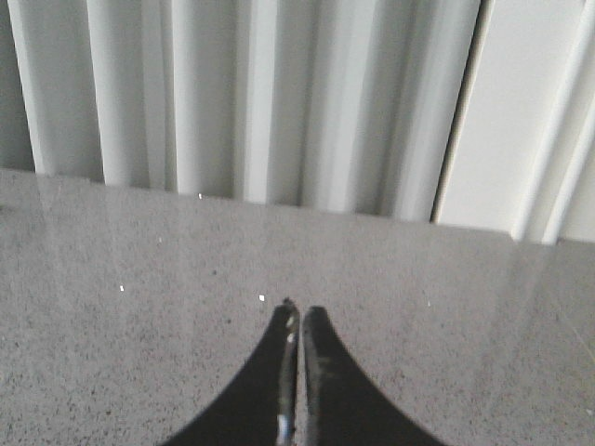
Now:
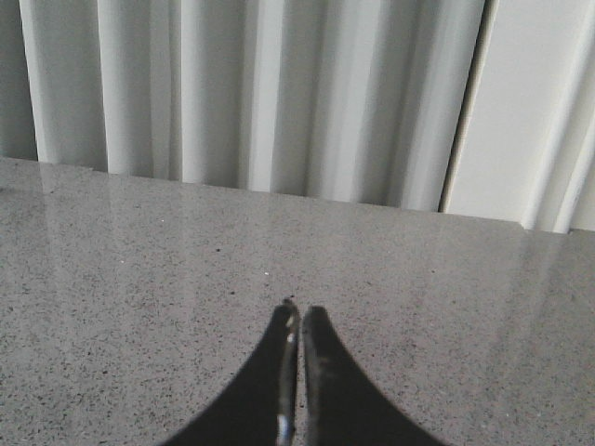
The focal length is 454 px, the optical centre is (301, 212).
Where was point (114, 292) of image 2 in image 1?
[115, 323]
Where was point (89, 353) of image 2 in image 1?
[93, 392]
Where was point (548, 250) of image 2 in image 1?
[536, 264]
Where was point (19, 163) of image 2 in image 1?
[16, 176]
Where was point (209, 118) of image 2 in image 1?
[204, 131]
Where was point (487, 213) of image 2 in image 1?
[478, 223]
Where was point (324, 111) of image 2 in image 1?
[319, 123]
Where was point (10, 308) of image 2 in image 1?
[16, 344]
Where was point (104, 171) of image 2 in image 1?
[101, 182]
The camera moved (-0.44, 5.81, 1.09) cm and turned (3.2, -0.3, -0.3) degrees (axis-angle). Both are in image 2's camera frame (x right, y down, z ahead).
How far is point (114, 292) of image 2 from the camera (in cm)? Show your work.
In image 1: (115, 323)
Lens distortion: small
With the camera's turn undone = (115, 323) rotated by (-3.2, 0.3, 0.3) degrees = (114, 349)
Parallax in y = 349 − 292 = 57 px
Pixels from centre = 349 − 212 = 137 px
Depth = (focal length × move down − pixels from centre × move ahead) ÷ parallax = (454 × 5.81 − 137 × 1.09) ÷ 57 = (2637.74 − 149.33) ÷ 57 = 2488.41 ÷ 57 = 43.7 cm
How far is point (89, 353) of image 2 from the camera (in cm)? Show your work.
In image 1: (93, 392)
Lens distortion: small
With the camera's turn undone = (93, 392) rotated by (-3.2, 0.3, 0.3) degrees = (90, 420)
Parallax in y = 420 − 353 = 67 px
Pixels from centre = 420 − 212 = 208 px
Depth = (focal length × move down − pixels from centre × move ahead) ÷ parallax = (454 × 5.81 − 208 × 1.09) ÷ 67 = (2637.74 − 226.72) ÷ 67 = 2411.02 ÷ 67 = 36.0 cm
